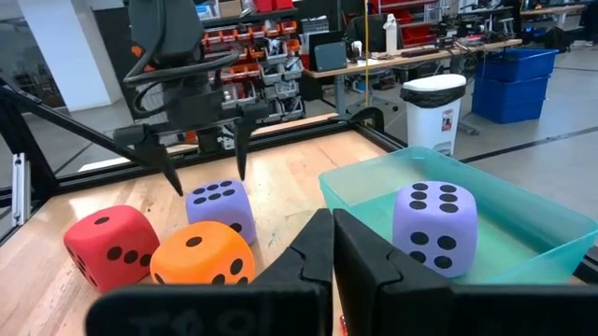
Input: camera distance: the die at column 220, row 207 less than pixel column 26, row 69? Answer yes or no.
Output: Yes
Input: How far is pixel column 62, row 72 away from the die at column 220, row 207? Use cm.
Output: It comes to 611.0cm.
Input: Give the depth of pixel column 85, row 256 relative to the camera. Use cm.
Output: Its depth is about 34.7cm.
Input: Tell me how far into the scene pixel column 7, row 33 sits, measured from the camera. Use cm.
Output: Its depth is about 461.4cm.
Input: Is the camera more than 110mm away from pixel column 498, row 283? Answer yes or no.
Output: Yes
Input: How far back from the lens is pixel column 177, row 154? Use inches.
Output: 30.2in from the camera.
